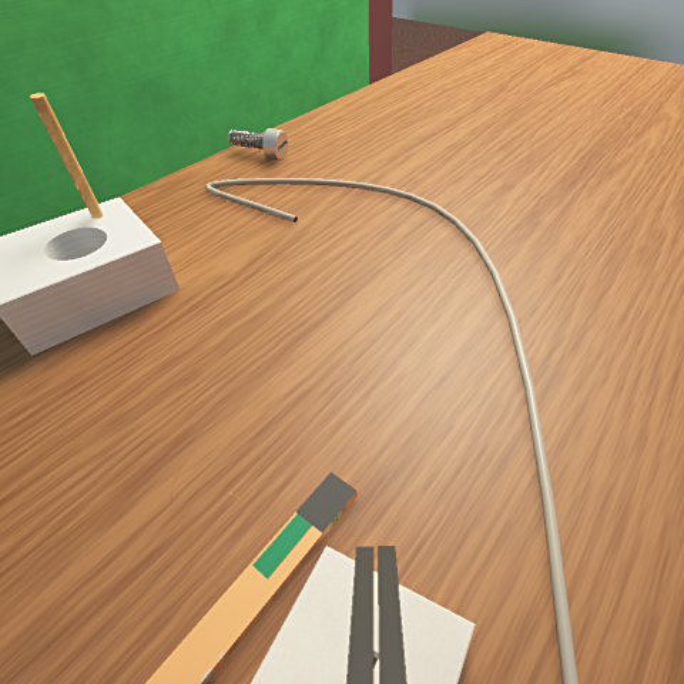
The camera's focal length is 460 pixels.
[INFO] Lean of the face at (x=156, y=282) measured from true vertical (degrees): 0
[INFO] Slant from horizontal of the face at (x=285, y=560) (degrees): 0
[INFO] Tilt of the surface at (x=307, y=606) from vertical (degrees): 90
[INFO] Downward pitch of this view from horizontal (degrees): 46
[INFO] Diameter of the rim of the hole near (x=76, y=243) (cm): 3.1
